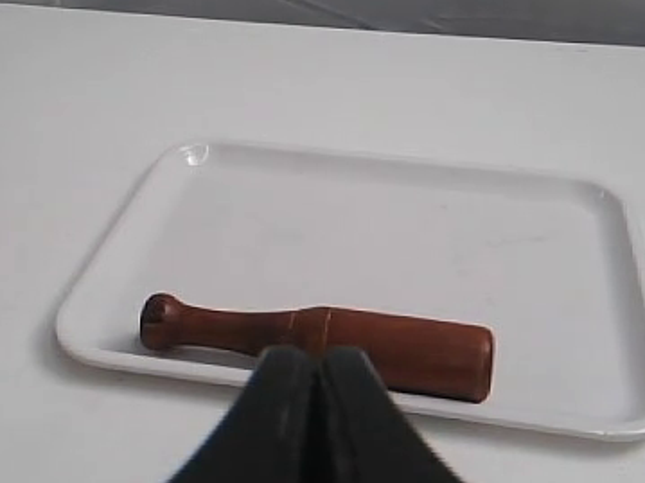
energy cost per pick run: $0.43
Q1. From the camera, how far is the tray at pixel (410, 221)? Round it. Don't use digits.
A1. forty-nine centimetres

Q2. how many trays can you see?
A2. There is one tray in view.

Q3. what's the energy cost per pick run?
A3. $0.43 per pick run

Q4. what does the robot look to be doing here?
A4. It looks like the gripper is lining up to pick up the brown pestle-like object from the tray, though it isn't holding it yet.

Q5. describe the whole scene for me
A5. A white tray with rounded corners sits on a white surface, with a reddish-brown pestle-like object lying near its front edge. The dark tips of a gripper show at the bottom of the frame. The rest of the tray looks empty, and there's a grey strip of background along the top.

